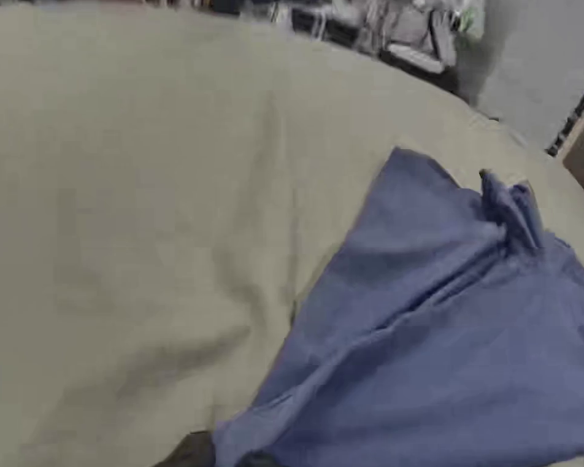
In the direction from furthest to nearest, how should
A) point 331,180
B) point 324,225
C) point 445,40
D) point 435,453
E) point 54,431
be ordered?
point 445,40 > point 331,180 > point 324,225 > point 435,453 > point 54,431

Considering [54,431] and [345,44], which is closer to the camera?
[54,431]

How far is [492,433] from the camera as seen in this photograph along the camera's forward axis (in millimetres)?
168

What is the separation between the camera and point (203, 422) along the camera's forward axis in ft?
0.45

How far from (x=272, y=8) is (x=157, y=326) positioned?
2.01m

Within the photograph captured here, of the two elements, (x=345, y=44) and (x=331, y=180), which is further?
(x=345, y=44)

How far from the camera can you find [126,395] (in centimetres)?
13.3

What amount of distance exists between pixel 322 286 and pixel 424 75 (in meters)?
2.96

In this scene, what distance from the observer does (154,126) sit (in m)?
0.31

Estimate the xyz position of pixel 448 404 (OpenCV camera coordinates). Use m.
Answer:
(0.095, 0.092, 0.175)

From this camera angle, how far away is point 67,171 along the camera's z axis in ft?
0.74

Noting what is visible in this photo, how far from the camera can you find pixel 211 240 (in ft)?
0.73

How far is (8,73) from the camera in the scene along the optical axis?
33.6 cm

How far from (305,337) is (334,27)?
12.065 feet

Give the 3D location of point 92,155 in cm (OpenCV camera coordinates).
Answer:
(-15.7, -6.9, 24.9)

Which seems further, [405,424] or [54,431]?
[405,424]

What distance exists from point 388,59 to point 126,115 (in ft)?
9.54

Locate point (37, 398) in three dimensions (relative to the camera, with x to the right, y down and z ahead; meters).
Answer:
(-0.112, 0.072, 0.114)

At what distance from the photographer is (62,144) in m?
0.25

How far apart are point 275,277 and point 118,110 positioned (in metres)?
0.24

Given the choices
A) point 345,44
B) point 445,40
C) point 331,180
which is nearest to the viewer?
point 331,180

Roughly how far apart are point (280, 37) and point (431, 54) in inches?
106.60

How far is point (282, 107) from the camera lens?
42.4 cm
